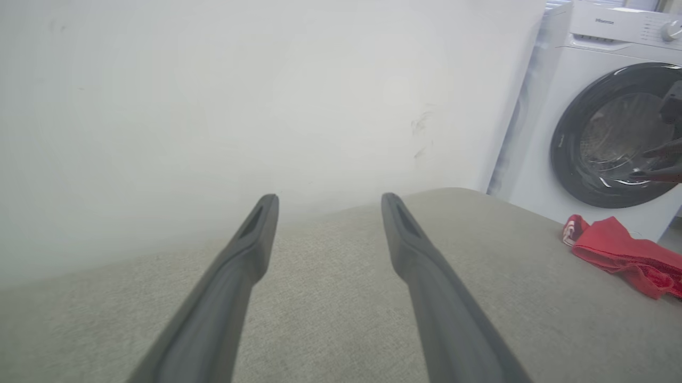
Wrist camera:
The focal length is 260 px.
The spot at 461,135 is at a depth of 88 cm.
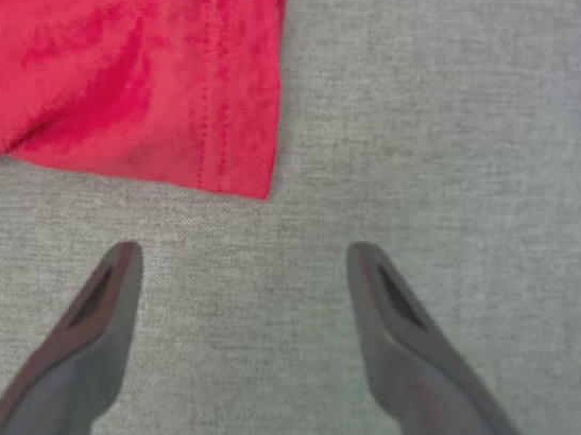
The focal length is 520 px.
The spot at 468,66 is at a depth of 15 cm.
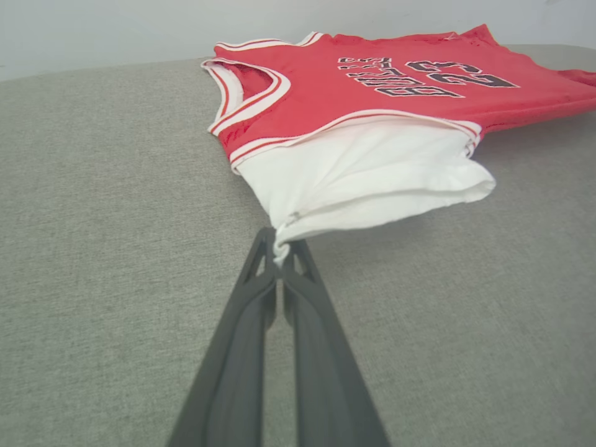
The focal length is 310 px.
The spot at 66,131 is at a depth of 26 cm.
